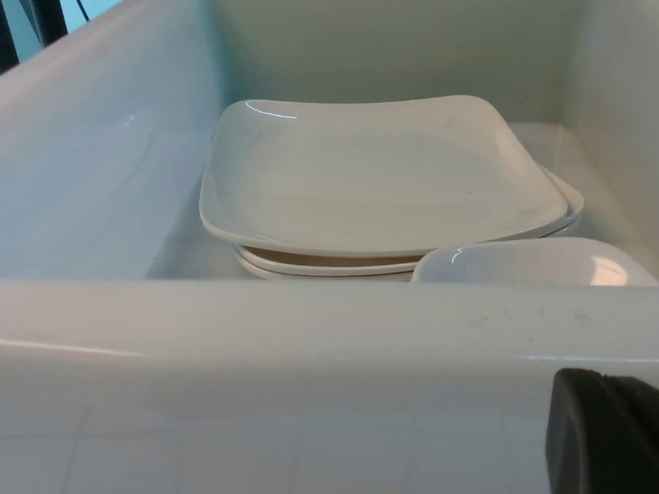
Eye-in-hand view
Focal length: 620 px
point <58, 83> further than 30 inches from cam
No.
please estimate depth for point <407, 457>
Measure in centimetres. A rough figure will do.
16 centimetres.
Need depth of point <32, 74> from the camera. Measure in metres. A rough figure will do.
0.31 metres.
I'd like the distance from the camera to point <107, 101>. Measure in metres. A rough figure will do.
0.37 metres.
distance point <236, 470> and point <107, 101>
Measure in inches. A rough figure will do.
10 inches.
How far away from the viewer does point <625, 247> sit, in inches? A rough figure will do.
16 inches.
